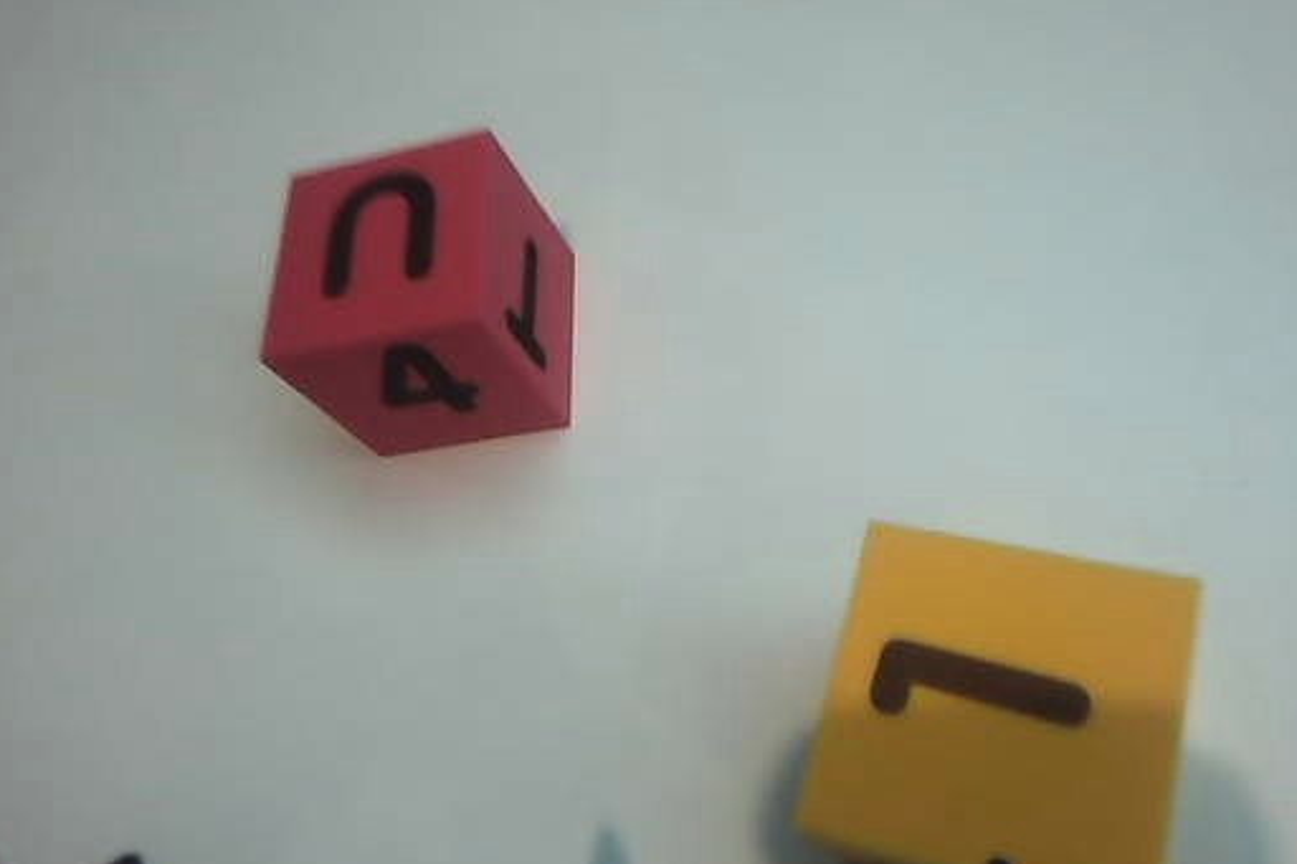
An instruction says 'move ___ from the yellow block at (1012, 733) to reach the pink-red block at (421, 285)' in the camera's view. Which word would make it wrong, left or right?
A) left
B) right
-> B
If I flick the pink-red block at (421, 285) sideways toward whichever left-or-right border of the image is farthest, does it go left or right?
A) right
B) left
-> A
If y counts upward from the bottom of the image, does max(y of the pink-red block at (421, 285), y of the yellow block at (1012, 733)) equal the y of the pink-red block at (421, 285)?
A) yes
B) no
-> A
